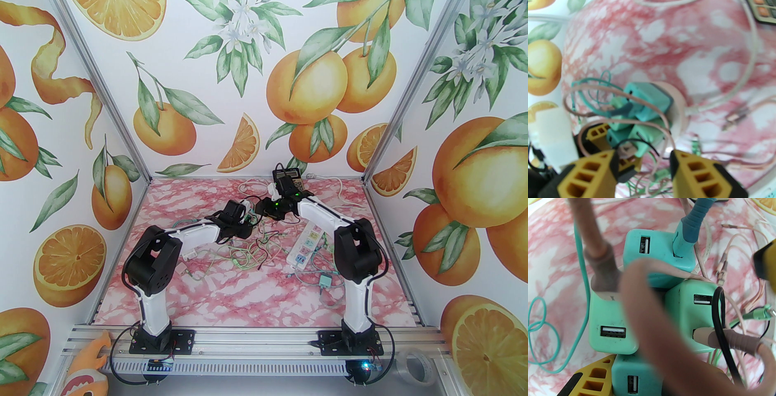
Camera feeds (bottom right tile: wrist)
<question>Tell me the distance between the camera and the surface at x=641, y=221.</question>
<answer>About 156 mm.</answer>
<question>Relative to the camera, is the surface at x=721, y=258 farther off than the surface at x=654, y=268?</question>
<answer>Yes.</answer>
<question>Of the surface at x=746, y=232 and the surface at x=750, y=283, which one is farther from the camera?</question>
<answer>The surface at x=746, y=232.</answer>
